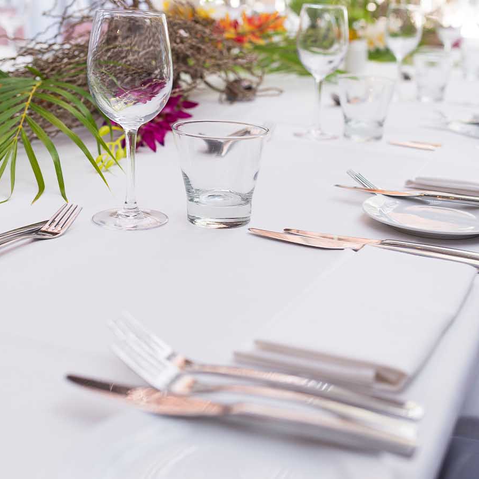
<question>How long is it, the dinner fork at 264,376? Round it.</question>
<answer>0.21 m</answer>
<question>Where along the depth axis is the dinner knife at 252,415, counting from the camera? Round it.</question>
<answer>0.68 m</answer>
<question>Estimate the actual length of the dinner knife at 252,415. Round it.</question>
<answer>0.22 m</answer>
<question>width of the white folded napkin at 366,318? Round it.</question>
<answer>0.10 m</answer>
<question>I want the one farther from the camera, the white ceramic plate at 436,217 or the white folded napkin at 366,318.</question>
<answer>the white ceramic plate</answer>
